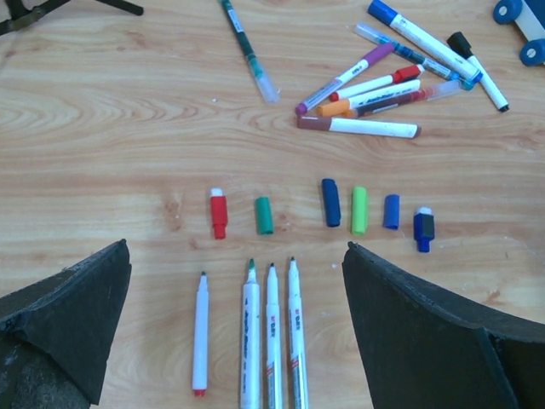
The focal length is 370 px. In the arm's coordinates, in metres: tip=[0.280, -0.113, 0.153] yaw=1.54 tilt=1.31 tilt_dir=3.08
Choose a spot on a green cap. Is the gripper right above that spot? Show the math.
Green cap: pixel (265, 225)
Spot straight below the gripper: (212, 305)
Offset right in the image ~ 0.039 m
Offset up in the image ~ 0.063 m
Image right, in the arm's axes = (cos(yaw), sin(yaw)) = (cos(1.54), sin(1.54)) = (0.031, 1.000)
Image up, in the arm's axes = (-sin(yaw), cos(yaw)) = (-1.000, 0.031)
Move = offset right * image right + offset up * image up = 0.039 * (0.031, 1.000) + 0.063 * (-1.000, 0.031) = (-0.062, 0.041) m
Goal = tip + move = (0.280, -0.113) + (-0.062, 0.041) = (0.218, -0.072) m
Distance to move = sqrt((-0.062)**2 + 0.041**2) = 0.074 m
Lined up (within 0.02 m)? 0.074 >= 0.02, so no
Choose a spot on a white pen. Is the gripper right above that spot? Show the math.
White pen: pixel (272, 372)
Spot straight below the gripper: (212, 305)
Offset right in the image ~ 0.044 m
Offset up in the image ~ -0.046 m
Image right, in the arm's axes = (cos(yaw), sin(yaw)) = (cos(1.54), sin(1.54)) = (0.031, 1.000)
Image up, in the arm's axes = (-sin(yaw), cos(yaw)) = (-1.000, 0.031)
Move = offset right * image right + offset up * image up = 0.044 * (0.031, 1.000) + (-0.046) * (-1.000, 0.031) = (0.047, 0.043) m
Goal = tip + move = (0.280, -0.113) + (0.047, 0.043) = (0.327, -0.070) m
Distance to move = sqrt(0.047**2 + 0.043**2) = 0.064 m
Lined up (within 0.02 m)? 0.064 >= 0.02, so no
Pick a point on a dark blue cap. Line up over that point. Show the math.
Dark blue cap: pixel (330, 195)
Spot straight below the gripper: (212, 305)
Offset right in the image ~ 0.096 m
Offset up in the image ~ 0.094 m
Image right, in the arm's axes = (cos(yaw), sin(yaw)) = (cos(1.54), sin(1.54)) = (0.031, 1.000)
Image up, in the arm's axes = (-sin(yaw), cos(yaw)) = (-1.000, 0.031)
Move = offset right * image right + offset up * image up = 0.096 * (0.031, 1.000) + 0.094 * (-1.000, 0.031) = (-0.091, 0.099) m
Goal = tip + move = (0.280, -0.113) + (-0.091, 0.099) = (0.189, -0.014) m
Distance to move = sqrt((-0.091)**2 + 0.099**2) = 0.134 m
Lined up before moving (within 0.02 m)? 0.134 >= 0.02, so no
